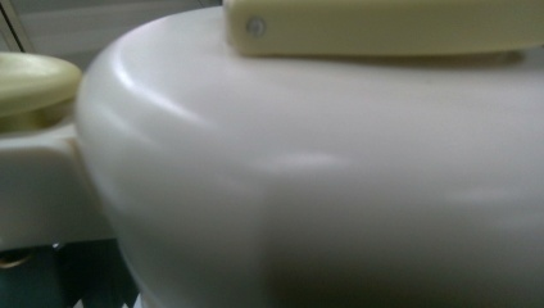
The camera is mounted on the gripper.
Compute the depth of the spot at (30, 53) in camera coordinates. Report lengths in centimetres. about 104.1 cm
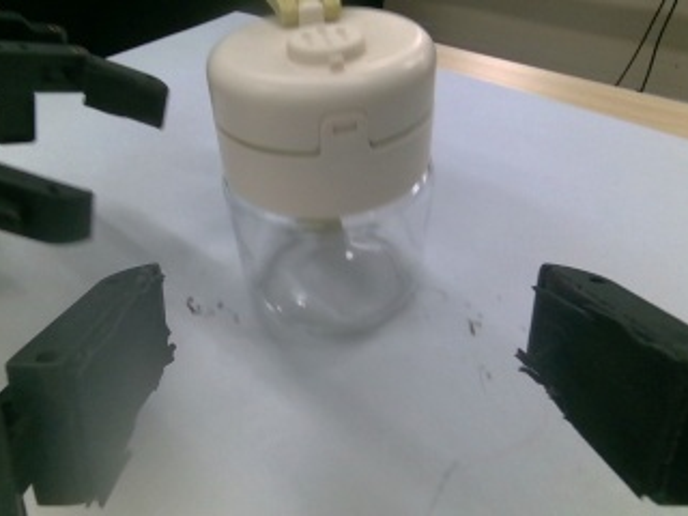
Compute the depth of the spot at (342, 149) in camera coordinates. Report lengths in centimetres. about 14.3 cm
